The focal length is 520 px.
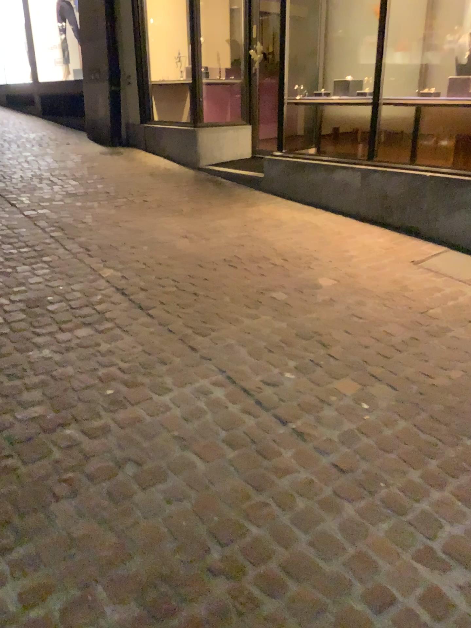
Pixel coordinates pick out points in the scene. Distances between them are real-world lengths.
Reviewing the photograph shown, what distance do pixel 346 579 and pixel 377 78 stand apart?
396 centimetres

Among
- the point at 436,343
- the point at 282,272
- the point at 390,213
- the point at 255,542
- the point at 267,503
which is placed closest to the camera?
the point at 255,542

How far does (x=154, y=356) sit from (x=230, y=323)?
487 millimetres

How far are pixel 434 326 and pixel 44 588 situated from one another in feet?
7.33

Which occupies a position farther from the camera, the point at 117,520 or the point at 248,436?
the point at 248,436

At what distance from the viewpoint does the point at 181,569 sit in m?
1.45

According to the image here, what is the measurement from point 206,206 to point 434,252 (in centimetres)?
198

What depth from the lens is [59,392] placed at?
2.12 m

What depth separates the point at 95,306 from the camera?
285cm

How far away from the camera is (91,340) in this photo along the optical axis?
2.52 meters

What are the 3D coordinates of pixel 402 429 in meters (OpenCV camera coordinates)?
(0.66, 0.48, 2.05)

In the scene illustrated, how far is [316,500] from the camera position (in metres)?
1.71

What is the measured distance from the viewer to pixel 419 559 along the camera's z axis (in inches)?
60.0

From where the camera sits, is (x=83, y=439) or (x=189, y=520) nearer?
(x=189, y=520)

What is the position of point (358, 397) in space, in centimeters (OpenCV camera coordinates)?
(52, 38, 222)

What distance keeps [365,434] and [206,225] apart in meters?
2.58

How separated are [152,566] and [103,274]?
2.10 m

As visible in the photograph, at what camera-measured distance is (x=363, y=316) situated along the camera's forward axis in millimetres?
2883

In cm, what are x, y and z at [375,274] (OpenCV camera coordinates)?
(92, -21, 344)

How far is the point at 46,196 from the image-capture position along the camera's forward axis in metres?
4.71

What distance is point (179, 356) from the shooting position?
2453 mm

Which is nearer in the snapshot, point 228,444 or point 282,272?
point 228,444

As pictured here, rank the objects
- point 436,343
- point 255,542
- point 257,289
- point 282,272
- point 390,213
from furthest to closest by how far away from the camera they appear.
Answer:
1. point 390,213
2. point 282,272
3. point 257,289
4. point 436,343
5. point 255,542
